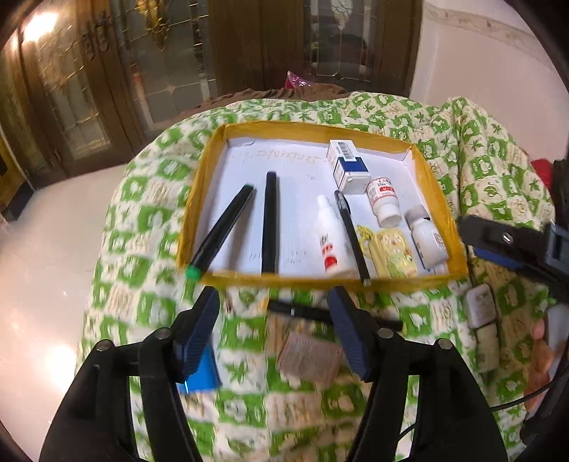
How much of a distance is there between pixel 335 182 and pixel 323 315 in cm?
18.0

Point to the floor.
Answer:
(46,256)

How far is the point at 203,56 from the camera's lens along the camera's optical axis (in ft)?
2.440

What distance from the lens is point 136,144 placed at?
1.096 meters

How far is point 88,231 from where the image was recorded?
2.846 feet

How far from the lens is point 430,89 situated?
0.738 m

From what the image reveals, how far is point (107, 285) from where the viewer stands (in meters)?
0.201

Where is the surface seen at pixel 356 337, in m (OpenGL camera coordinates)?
(0.032, -0.040, -0.073)

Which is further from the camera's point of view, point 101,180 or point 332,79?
point 101,180

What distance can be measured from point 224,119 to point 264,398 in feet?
1.210

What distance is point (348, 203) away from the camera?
25.6 cm

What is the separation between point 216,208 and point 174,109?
1.071 meters

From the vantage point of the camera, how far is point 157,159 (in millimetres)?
269

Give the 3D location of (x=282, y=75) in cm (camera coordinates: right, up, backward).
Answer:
(4.0, 74.4, -84.0)

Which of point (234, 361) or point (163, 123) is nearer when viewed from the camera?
point (234, 361)

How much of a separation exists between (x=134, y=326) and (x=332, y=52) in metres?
1.163

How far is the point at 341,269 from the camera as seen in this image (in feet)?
0.625

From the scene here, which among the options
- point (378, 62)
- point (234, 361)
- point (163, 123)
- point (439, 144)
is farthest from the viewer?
point (163, 123)

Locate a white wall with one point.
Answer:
[473,53]
